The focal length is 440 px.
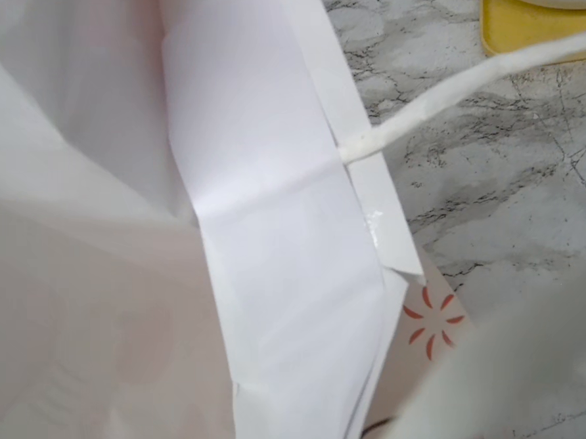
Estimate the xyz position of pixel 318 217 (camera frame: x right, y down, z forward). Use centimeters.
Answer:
(0.6, 0.0, 10.3)

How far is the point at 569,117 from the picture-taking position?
0.306 m

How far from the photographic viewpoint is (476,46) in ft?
1.242

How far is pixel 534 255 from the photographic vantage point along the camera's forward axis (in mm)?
266

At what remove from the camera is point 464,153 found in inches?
12.94

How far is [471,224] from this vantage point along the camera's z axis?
296 millimetres

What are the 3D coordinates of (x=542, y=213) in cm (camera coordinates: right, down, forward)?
(16.4, -0.3, 27.8)

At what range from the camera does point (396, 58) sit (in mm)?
410

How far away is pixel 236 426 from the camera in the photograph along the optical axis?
0.351ft

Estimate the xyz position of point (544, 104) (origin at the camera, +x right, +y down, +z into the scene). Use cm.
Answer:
(18.7, -7.9, 32.1)

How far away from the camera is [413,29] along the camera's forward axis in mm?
421

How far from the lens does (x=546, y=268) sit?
259 mm
